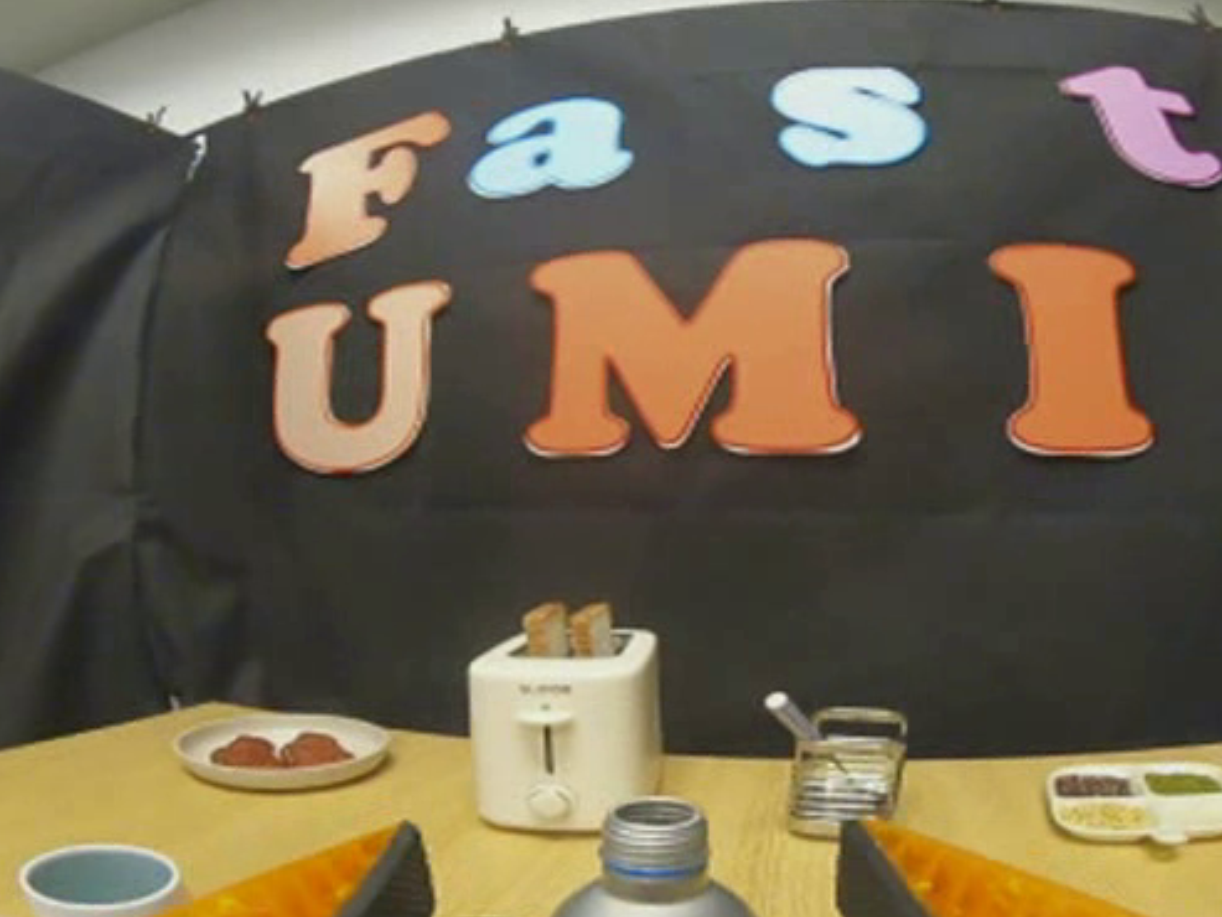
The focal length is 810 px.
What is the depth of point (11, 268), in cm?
89.8
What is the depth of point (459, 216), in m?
0.998
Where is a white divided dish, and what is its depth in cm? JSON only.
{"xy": [1136, 811], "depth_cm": 51.9}
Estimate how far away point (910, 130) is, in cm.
81.5
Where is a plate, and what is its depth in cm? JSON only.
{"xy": [276, 729], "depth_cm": 89.2}
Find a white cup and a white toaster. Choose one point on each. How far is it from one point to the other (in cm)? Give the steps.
White cup: at (100, 886), depth ≈ 31.2 cm
White toaster: at (561, 712), depth ≈ 61.1 cm
Difference across the image ≈ 22.1 cm
Depth difference = 61.1 - 31.2 = 29.9 cm
Distance = √(difference across the image² + depth difference²) = √(22.1² + 29.9²) = 37.2 cm
